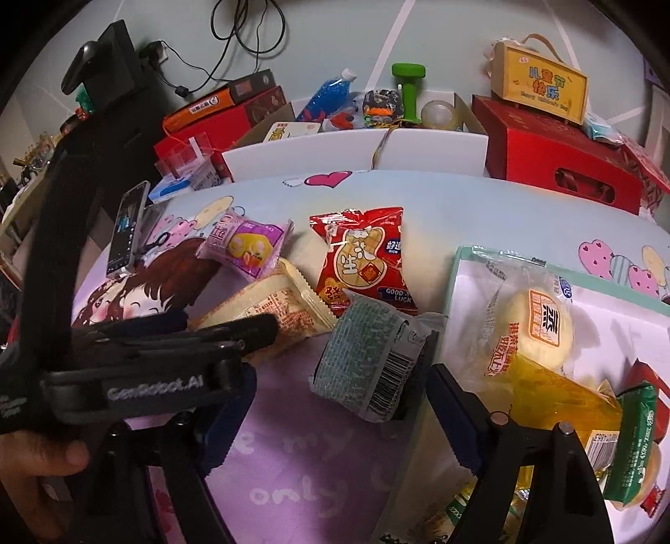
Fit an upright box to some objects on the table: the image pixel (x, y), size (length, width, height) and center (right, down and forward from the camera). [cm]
green patterned snack package: [365, 365], [6.5, 5.1, 4.2], [2.2, 4.8, 13.6] cm

